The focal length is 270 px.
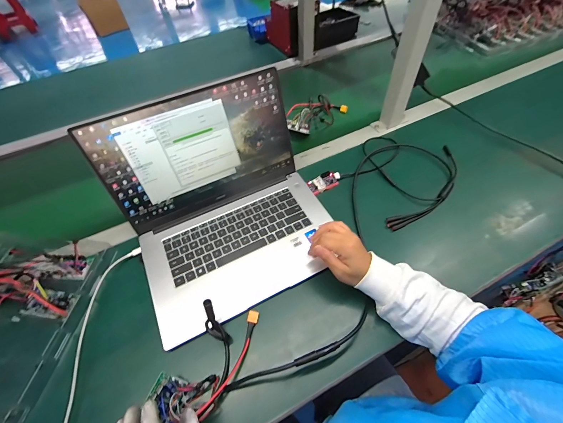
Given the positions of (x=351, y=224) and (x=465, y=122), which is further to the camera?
(x=465, y=122)

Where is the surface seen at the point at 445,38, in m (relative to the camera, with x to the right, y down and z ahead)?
(0.625, -0.659, 1.033)

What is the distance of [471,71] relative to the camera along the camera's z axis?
1000 mm

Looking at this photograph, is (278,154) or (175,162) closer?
(175,162)

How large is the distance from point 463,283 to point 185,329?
472 mm

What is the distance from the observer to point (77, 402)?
15.22 inches

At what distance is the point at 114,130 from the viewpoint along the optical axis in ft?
1.445

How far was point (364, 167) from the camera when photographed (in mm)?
630

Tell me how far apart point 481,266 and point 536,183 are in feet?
1.076

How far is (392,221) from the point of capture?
536 mm

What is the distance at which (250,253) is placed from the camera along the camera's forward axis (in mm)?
510

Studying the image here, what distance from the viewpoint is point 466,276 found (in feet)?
1.545

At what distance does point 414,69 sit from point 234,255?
0.556 metres

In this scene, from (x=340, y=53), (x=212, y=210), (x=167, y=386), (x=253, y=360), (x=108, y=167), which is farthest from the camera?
(x=340, y=53)

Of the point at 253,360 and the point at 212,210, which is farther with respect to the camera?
the point at 212,210

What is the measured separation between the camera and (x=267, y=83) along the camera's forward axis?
502mm

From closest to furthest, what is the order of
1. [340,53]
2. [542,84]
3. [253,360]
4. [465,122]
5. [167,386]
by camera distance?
1. [167,386]
2. [253,360]
3. [465,122]
4. [340,53]
5. [542,84]

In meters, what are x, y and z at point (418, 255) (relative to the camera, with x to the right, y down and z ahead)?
(0.250, 0.081, 0.496)

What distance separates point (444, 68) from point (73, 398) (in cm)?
131.9

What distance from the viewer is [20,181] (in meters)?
1.202

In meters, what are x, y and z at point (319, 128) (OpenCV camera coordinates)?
(0.106, -0.228, 0.750)

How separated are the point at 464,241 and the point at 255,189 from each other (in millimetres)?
422

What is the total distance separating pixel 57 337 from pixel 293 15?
3.365ft
